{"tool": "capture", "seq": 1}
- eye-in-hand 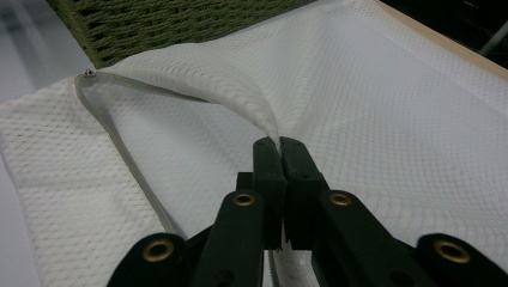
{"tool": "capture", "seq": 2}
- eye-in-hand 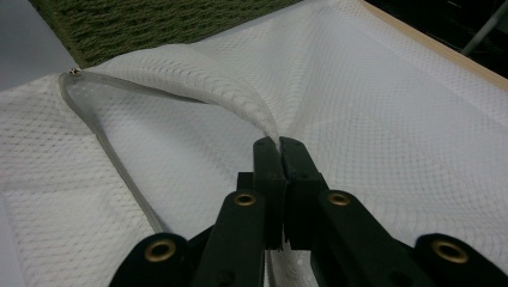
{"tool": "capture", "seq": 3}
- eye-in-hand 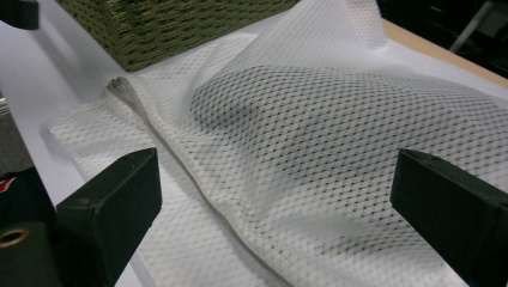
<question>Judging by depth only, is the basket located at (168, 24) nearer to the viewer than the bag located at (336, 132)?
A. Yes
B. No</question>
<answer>B</answer>
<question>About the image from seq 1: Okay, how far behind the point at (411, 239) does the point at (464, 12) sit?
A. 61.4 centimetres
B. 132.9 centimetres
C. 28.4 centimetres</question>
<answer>B</answer>
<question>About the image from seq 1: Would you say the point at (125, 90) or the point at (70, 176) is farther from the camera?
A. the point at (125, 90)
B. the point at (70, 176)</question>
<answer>A</answer>
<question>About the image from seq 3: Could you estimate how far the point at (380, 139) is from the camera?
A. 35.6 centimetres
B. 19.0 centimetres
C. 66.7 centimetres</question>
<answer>B</answer>
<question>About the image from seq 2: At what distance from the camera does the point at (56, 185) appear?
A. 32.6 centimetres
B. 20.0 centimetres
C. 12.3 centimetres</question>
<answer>B</answer>
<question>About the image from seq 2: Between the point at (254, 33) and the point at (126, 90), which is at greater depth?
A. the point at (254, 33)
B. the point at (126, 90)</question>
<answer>A</answer>
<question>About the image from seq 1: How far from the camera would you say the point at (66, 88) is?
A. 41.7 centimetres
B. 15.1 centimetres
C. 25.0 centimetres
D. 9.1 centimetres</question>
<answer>C</answer>
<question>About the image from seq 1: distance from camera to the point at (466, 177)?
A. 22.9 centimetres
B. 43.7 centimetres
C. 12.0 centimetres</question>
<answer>A</answer>
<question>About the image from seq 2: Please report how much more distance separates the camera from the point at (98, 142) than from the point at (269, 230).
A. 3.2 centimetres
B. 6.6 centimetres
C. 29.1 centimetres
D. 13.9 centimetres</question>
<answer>D</answer>
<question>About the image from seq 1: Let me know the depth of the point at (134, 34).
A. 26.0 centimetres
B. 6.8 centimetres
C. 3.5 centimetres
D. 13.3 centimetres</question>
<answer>A</answer>
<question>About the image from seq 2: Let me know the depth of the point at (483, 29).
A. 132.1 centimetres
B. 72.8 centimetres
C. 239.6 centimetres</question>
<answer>A</answer>
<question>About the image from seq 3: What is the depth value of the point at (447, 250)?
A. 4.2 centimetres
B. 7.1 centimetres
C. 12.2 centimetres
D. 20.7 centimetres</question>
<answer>B</answer>
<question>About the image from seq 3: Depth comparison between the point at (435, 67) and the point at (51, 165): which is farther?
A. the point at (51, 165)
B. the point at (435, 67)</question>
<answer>B</answer>
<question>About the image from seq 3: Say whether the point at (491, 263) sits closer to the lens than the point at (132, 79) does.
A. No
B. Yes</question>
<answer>B</answer>
